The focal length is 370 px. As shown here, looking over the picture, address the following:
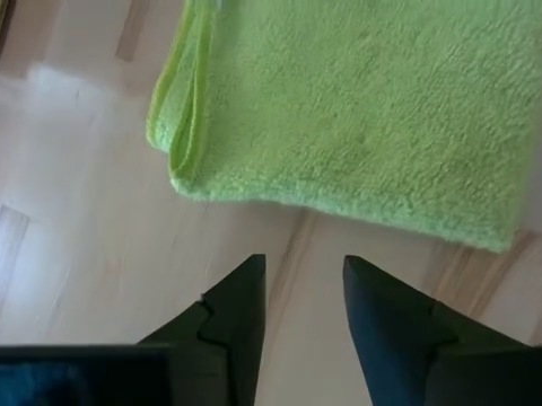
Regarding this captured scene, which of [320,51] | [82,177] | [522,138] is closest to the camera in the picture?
[522,138]

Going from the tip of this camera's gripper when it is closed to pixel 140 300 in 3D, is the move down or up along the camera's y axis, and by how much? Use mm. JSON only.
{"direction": "down", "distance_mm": 28}

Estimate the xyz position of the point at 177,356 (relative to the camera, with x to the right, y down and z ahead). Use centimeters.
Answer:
(-0.9, 1.6, 3.7)

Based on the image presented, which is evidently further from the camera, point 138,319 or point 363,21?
point 138,319

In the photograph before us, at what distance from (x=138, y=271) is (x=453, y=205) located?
145mm

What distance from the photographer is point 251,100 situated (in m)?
0.155

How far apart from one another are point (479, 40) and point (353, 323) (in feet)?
0.367

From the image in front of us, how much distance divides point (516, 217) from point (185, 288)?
0.142 m

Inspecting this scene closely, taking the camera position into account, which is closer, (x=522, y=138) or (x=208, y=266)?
(x=522, y=138)

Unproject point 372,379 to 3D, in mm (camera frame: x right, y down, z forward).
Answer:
(24, 41, 84)

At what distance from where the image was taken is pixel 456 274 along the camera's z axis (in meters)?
0.143

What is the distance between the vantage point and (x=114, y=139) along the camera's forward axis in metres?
0.187

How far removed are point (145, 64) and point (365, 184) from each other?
0.125 metres

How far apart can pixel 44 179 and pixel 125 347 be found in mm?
197

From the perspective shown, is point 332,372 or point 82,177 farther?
point 82,177

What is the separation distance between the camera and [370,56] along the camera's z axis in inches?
5.69

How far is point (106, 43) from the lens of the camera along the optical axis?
0.621 ft

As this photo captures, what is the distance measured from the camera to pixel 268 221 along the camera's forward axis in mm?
164

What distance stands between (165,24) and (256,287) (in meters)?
0.153

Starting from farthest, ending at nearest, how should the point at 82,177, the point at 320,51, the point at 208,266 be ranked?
the point at 82,177, the point at 208,266, the point at 320,51

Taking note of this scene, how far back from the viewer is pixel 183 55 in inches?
6.34

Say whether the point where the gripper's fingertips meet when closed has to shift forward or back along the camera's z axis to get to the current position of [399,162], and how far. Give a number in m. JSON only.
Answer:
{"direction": "forward", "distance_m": 0.027}

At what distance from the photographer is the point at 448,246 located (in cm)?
14.4

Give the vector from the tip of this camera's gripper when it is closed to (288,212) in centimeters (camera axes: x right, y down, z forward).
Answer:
(-0.3, -1.6, 5.2)

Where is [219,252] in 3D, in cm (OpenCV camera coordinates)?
(-2.4, 2.3, 17.0)

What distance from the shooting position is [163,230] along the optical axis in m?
0.178

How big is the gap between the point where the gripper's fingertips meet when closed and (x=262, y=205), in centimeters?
6.0
